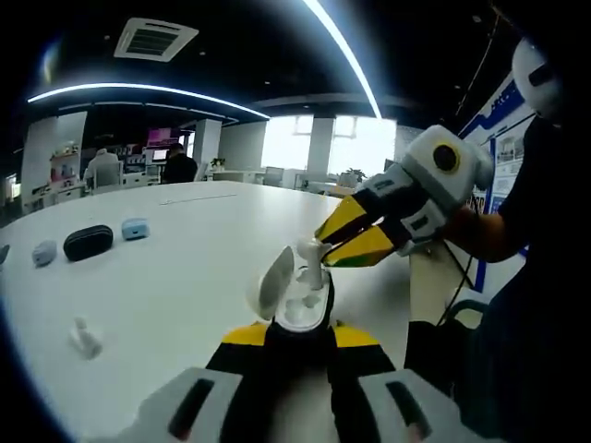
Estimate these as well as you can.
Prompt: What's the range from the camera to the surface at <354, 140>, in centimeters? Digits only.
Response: 425.4

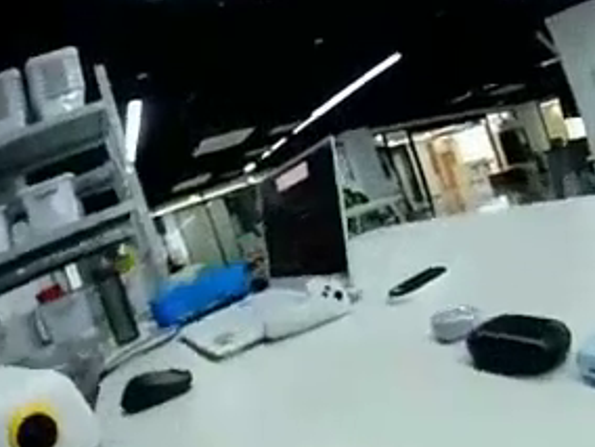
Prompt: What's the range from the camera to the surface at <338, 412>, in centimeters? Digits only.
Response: 32.6

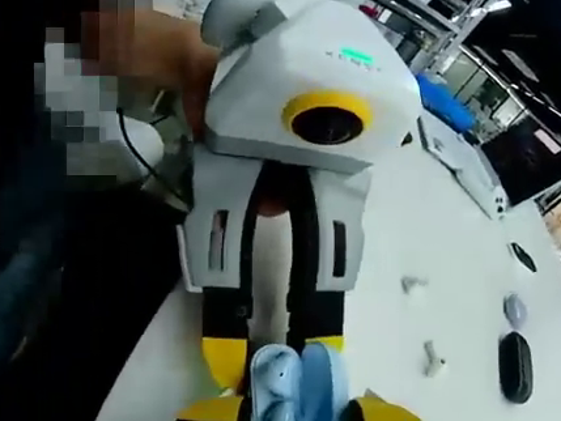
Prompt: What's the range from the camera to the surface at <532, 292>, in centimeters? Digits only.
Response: 35.4

